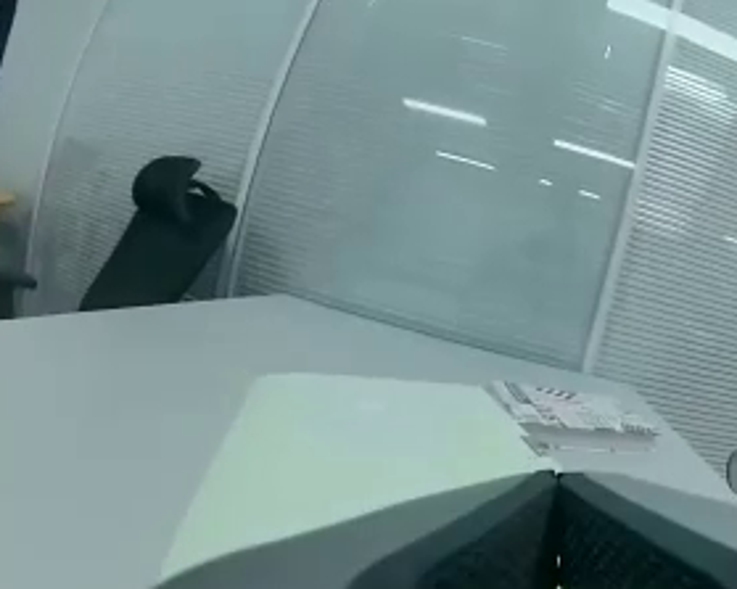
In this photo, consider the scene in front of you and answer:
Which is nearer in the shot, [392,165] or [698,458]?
[698,458]

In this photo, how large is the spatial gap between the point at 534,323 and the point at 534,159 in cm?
45.1

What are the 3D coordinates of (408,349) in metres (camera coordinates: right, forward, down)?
(0.082, 0.891, 0.121)

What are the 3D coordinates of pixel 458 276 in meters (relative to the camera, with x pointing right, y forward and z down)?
(0.233, 1.059, -0.049)

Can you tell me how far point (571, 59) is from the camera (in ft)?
3.018

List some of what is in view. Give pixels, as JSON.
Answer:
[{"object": "folder", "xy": [355, 431]}]

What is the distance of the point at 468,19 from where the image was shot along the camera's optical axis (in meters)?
1.012

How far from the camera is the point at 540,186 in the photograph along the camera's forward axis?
972 millimetres

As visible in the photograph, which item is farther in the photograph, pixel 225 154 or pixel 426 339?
pixel 225 154

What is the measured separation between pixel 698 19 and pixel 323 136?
3.966 feet

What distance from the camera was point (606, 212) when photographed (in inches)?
36.07

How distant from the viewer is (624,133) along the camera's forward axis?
88.4cm

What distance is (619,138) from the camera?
35.05 inches

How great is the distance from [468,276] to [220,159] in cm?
84.1

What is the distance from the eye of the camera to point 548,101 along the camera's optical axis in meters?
0.951

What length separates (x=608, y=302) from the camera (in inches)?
36.21

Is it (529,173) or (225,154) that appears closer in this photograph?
(529,173)

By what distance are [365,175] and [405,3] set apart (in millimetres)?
543
